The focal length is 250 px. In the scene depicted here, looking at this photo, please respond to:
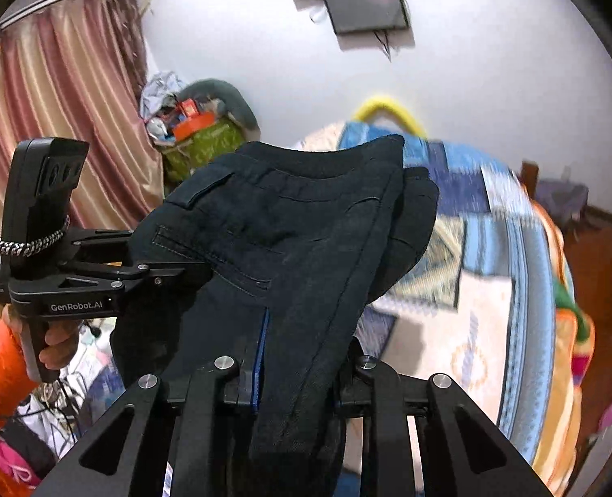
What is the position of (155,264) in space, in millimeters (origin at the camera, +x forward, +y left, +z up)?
(140, 96, -10)

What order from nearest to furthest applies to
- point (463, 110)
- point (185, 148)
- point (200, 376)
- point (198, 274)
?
1. point (200, 376)
2. point (198, 274)
3. point (463, 110)
4. point (185, 148)

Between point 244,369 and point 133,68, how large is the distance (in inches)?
88.06

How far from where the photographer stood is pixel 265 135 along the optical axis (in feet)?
5.342

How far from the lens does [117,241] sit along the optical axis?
16.0 cm

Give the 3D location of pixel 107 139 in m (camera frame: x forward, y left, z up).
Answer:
(1.146, 1.295, 0.737)

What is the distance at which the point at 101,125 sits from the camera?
42.46 inches

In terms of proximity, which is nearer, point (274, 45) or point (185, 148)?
point (274, 45)

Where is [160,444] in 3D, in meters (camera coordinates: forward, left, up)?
(0.045, 0.040, -0.055)

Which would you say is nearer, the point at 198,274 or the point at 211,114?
the point at 198,274

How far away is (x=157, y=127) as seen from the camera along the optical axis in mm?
1428

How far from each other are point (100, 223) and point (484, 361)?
5.917 feet

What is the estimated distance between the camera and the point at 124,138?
49.44 inches

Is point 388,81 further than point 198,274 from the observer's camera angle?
Yes

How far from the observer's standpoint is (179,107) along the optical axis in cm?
138.1

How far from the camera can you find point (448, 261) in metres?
0.324

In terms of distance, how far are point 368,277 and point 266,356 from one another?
50 millimetres

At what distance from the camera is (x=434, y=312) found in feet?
0.908

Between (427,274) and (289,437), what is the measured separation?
1.028 feet

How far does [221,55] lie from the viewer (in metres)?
1.238

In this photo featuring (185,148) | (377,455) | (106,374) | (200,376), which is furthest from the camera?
(185,148)

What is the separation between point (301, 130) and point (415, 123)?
72.8 cm

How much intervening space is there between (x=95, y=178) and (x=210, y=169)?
159.2cm
